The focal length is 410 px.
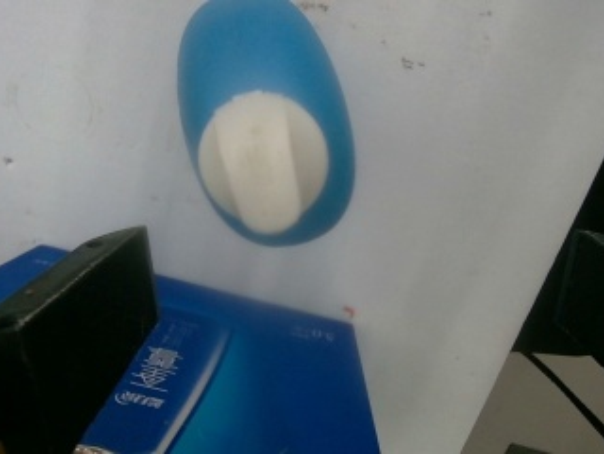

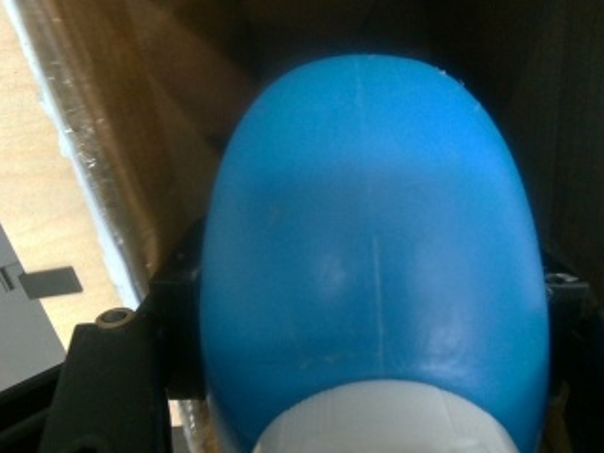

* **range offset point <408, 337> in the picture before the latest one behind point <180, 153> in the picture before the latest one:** 46 mm
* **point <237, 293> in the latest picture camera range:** 71 mm
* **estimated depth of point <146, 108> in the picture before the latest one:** 281 mm
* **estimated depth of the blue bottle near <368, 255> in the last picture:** 68 mm
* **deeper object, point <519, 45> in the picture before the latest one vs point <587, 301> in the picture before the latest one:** point <519, 45> in the picture before the latest one
